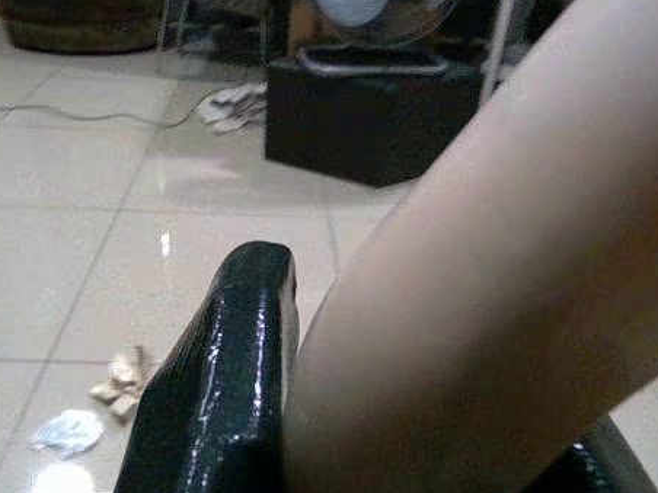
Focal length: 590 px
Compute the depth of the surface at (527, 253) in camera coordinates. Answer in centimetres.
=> 6.5 centimetres
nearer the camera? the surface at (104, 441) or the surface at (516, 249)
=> The surface at (516, 249)
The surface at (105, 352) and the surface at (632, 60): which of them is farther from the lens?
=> The surface at (105, 352)
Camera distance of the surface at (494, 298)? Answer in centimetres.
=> 6.9 centimetres
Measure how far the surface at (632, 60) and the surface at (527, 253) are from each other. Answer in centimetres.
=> 2.3 centimetres
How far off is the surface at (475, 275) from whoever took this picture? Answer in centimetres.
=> 6.9 centimetres
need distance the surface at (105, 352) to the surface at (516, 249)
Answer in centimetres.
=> 100.3 centimetres
